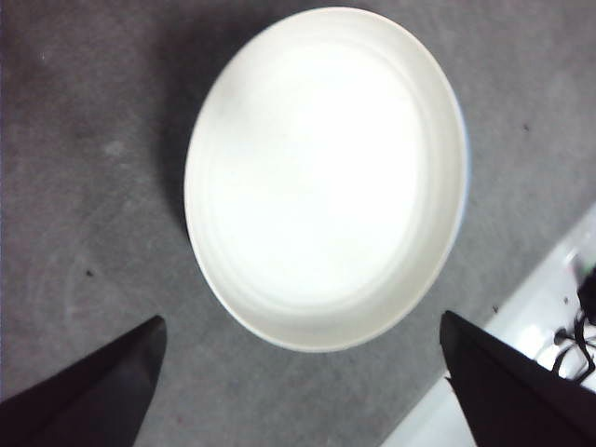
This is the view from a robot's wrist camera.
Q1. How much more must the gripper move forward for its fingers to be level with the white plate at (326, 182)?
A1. approx. 16.8 centimetres

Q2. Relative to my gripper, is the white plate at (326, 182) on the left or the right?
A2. right

